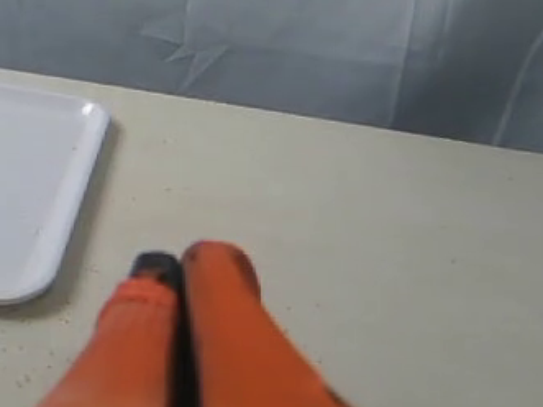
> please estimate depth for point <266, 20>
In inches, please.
31 in.
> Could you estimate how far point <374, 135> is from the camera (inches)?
28 in.
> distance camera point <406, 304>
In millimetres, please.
510 mm.
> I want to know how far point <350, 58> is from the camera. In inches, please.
32 in.
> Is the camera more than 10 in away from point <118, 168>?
Yes.
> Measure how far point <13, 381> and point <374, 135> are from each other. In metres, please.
0.41 m.
